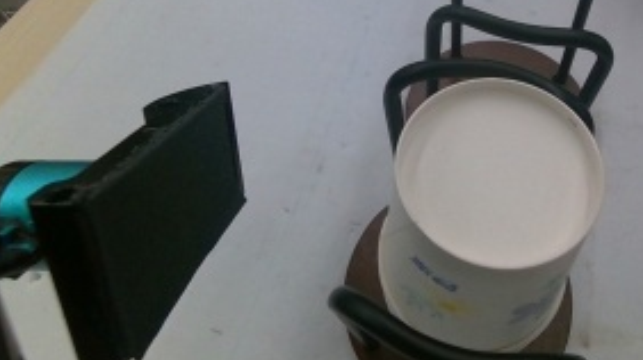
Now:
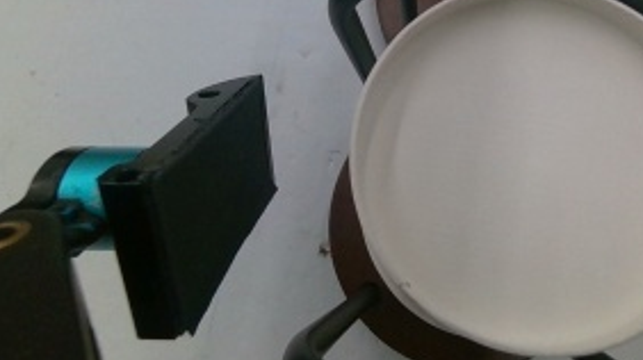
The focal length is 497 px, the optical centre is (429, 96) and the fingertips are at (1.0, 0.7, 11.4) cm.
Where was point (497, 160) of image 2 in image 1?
[476, 180]
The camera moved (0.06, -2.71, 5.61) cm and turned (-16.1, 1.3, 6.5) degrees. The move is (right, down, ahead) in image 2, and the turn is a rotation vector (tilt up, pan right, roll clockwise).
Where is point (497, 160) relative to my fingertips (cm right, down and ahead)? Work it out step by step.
In image 1: (476, 180)
Lens distortion: small
With the camera's turn undone = (476, 180) rotated by (16.1, -1.3, -6.5) degrees = (466, 34)
Shift in y = 34 - 160 = -126 px
Pixels from centre = 34 - 96 = -62 px
Depth = (focal length * move down - pixels from centre * move ahead) / shift = (497 * (-2.71) - (-62) * 5.61) / (-126) = (-1346.87 - (-347.82)) / (-126) = -999.05 / (-126) = 7.9 cm
Right of the camera = (x - centre x) * depth / focal length = (497 - 429) * 7.9 / 497 = 1.1 cm
Down from the camera = (y - centre y) * depth / focal length = (160 - 96) * 7.9 / 497 = 1.0 cm
Offset = (right, down, depth) - fingertips = (1.1, 1.0, 7.9) - (1.0, 0.7, 11.4) = (0.1, 0.3, -3.5) cm
If I closed now, would that point be between the fingertips? maybe
